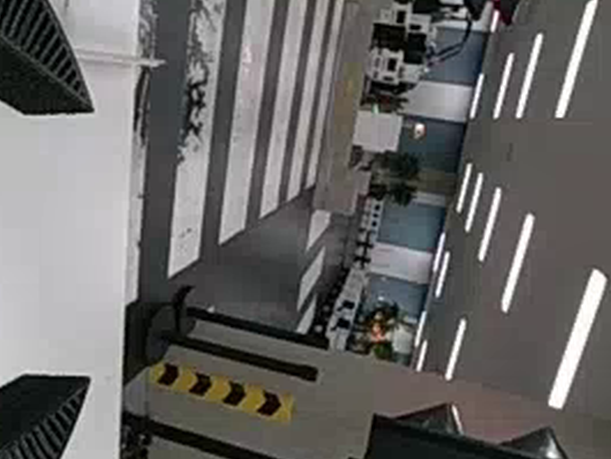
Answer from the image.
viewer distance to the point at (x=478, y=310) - 805cm.
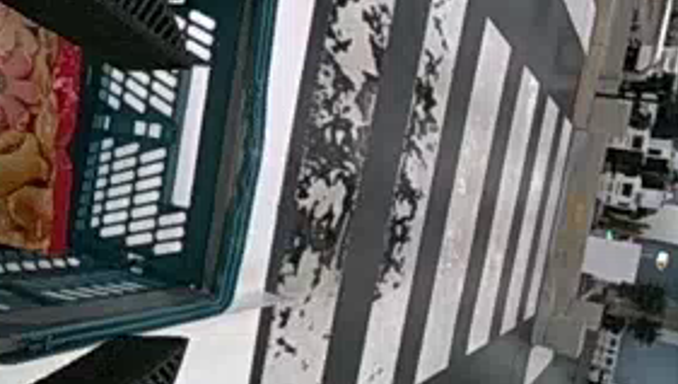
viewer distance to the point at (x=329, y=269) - 209cm.
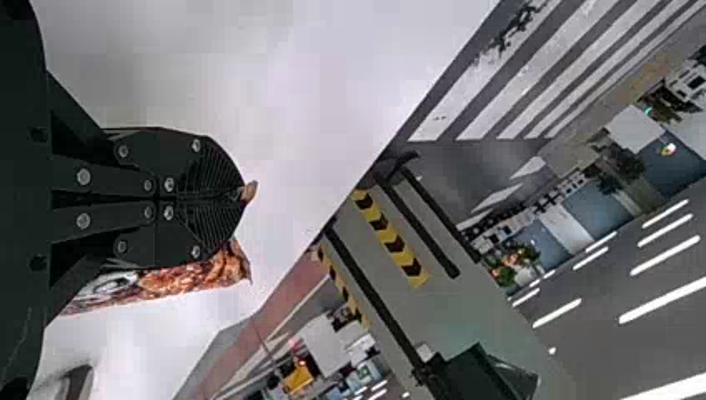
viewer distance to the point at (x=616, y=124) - 697cm.
